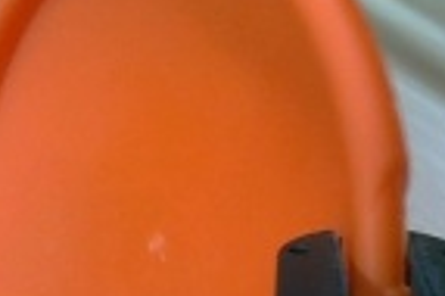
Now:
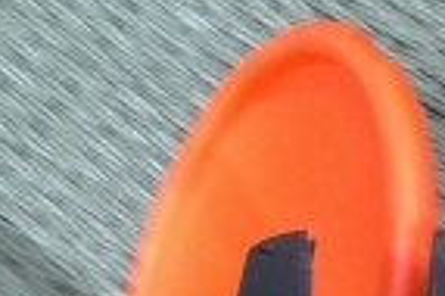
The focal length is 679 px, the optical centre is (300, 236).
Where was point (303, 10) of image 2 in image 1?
out of view
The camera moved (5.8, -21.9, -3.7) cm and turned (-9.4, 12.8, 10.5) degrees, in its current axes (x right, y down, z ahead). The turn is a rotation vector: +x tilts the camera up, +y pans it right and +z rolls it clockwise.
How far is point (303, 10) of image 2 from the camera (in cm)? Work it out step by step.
Match in image 1: out of view, so can't triangulate
Estimated depth ≈ 25.7 cm
